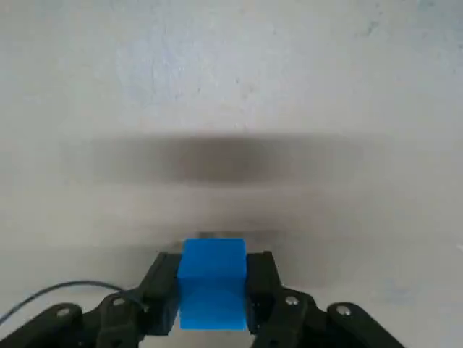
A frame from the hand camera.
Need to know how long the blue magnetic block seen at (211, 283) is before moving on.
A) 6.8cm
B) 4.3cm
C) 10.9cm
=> B) 4.3cm
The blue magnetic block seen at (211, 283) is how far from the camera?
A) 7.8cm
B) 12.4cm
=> B) 12.4cm
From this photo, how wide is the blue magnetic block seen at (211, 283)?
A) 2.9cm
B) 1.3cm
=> A) 2.9cm
